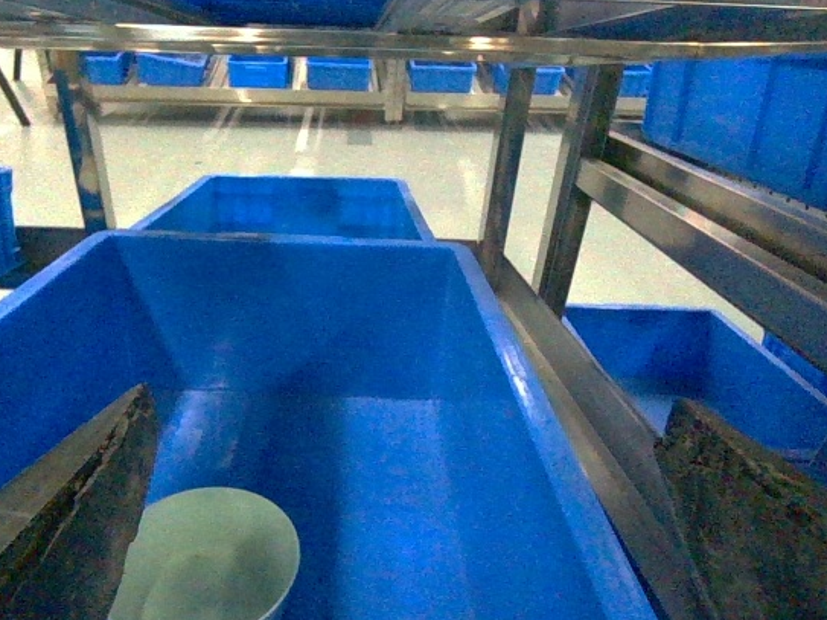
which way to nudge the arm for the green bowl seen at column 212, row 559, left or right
left

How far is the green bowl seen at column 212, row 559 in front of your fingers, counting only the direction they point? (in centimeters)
about 19.0 cm

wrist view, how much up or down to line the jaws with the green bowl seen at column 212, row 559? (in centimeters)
down 32.3 cm

